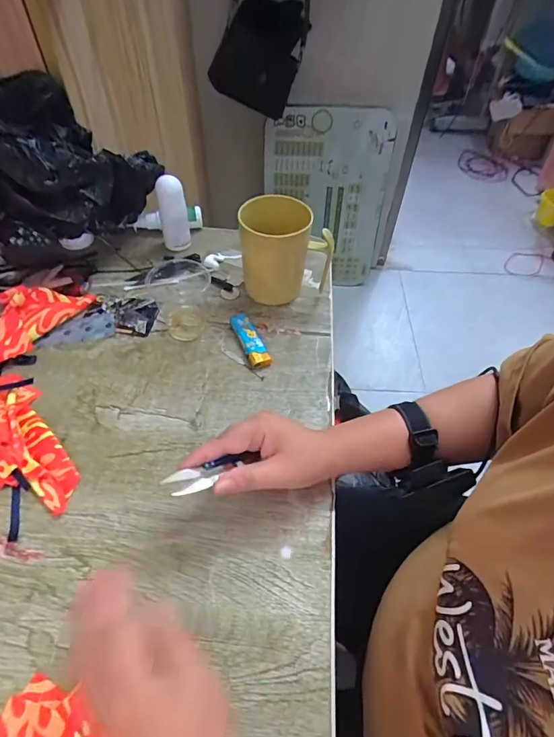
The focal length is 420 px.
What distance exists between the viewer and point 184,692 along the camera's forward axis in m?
0.243

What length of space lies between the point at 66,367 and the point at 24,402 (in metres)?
0.057

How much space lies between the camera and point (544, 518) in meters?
0.213

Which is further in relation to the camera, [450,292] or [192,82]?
[450,292]

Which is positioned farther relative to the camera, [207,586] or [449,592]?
[207,586]

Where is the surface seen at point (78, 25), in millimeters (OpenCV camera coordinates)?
(-244, -422, 512)

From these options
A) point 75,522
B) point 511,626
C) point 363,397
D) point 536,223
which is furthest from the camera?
point 536,223

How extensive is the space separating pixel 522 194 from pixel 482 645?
2.792m

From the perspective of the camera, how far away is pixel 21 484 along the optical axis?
1.216ft

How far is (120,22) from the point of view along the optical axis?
59.4 centimetres

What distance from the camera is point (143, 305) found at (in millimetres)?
520

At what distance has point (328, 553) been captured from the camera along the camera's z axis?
0.351 metres

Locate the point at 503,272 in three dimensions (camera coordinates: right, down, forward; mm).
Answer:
(937, -396, 1721)

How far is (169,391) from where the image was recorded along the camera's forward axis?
17.56 inches

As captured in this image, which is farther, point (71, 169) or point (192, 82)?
point (192, 82)

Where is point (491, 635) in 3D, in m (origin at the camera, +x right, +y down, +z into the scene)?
(0.110, 0.137, 0.214)

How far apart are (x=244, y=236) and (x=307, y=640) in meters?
0.388

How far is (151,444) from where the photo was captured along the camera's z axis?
407 millimetres

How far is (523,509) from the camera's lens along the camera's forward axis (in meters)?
0.224

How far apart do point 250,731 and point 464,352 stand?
144.5 cm

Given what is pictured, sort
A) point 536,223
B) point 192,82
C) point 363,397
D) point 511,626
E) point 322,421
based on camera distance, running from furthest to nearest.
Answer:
point 536,223, point 363,397, point 192,82, point 322,421, point 511,626

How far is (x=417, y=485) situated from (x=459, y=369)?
1251 millimetres

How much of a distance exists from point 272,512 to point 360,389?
3.265 feet
